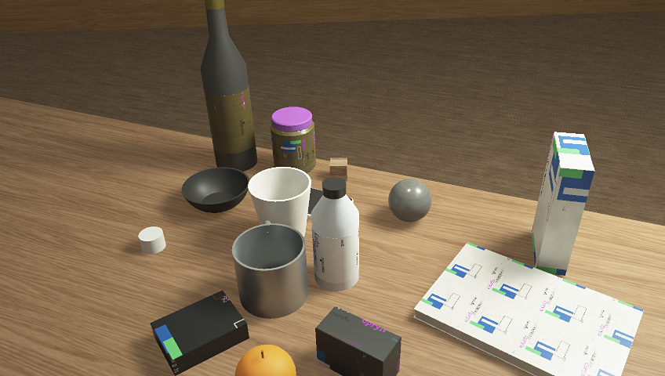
Which is the more distant of the cup located at 281,189 and the box located at 356,346?
I think the cup.
Which one's further back, the surface at 28,312 or the bowl located at 216,189?
the bowl located at 216,189
What is the distance between the camera and the surface at 453,336? No need to be exact.
Roughly 26 in.
Taking 65 in as the threshold, is the surface at 298,306 beyond it from the camera? Write 1 for yes and 0 for no.
0
Please report how much more distance separates the camera from the surface at 68,193 than from the surface at 576,175. No need to be exact.
The gap is 11 in.
Along the viewing direction, how far away is the surface at 212,241? No need to be exact.
Somewhere near 33 in.
